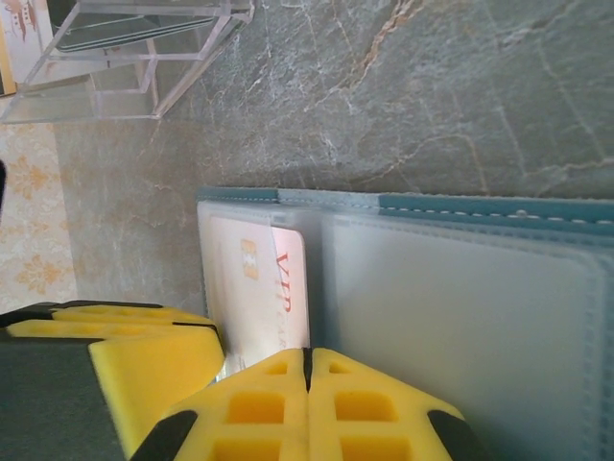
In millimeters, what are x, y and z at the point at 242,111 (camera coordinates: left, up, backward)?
(24, 40, -130)

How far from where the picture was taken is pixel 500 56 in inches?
2.56

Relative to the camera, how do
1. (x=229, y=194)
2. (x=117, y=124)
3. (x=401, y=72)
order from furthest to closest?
1. (x=117, y=124)
2. (x=229, y=194)
3. (x=401, y=72)

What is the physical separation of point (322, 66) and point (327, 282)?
0.185 feet

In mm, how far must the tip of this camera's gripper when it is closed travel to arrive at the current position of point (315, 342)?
8

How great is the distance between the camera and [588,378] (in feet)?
0.18

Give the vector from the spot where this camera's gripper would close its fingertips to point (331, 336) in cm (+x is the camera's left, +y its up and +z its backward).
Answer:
(-0.5, 0.7, -0.4)

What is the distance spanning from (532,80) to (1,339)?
14.0cm

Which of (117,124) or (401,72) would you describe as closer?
(401,72)

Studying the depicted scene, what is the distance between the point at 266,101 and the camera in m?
0.12

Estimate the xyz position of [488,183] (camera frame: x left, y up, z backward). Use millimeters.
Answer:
(-33, 8, -70)

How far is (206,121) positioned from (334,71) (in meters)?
0.07

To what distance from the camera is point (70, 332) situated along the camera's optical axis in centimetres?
11.5

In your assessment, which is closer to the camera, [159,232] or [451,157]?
[451,157]

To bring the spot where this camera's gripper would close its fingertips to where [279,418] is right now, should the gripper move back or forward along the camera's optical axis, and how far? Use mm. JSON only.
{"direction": "back", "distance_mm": 24}

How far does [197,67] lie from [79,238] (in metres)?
0.37

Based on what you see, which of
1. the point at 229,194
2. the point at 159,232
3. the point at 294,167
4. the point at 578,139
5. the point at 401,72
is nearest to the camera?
the point at 578,139

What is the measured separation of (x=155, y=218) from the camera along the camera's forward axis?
21.5cm

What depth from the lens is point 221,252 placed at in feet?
0.42

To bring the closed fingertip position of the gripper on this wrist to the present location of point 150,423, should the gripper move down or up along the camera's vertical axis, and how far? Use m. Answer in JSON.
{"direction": "down", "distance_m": 0.020}

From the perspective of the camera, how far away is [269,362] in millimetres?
82

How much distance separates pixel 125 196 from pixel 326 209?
0.21m

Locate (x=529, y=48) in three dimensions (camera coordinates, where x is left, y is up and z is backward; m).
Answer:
(-0.036, 0.030, -0.062)

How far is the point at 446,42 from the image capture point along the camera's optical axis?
0.07 meters

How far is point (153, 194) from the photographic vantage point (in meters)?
0.21

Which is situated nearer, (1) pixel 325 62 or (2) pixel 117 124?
(1) pixel 325 62

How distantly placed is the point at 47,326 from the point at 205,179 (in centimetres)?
7.7
